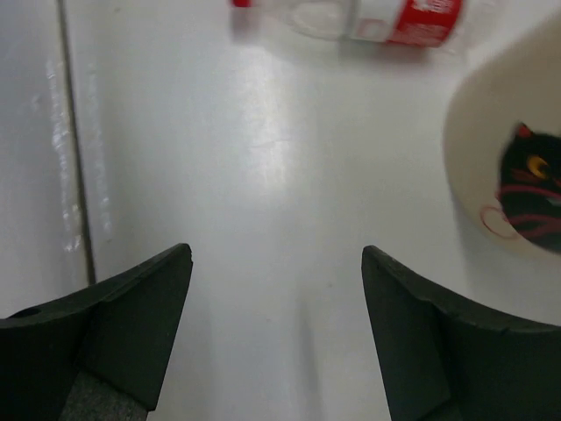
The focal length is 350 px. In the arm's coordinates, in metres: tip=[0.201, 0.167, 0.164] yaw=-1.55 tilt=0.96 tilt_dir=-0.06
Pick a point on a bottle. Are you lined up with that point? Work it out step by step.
Bottle: pixel (409, 22)
Where the gripper would land if lowered vertically: (263, 245)
Offset right in the image ≈ 0.116 m
Offset up in the image ≈ 0.181 m
Image right, in the arm's axes = (cos(yaw), sin(yaw)) = (cos(-1.55), sin(-1.55)) = (0.021, -1.000)
Image up, in the arm's axes = (-sin(yaw), cos(yaw)) = (1.000, 0.021)
Move = offset right × image right + offset up × image up = 0.116 × (0.021, -1.000) + 0.181 × (1.000, 0.021) = (0.183, -0.112) m
New position = tip + move = (0.201, 0.167) + (0.183, -0.112) = (0.384, 0.055) m
Distance to move = √(0.183² + (-0.112)²) = 0.215 m
Lined up (within 0.02 m)? 0.215 ≥ 0.02, so no
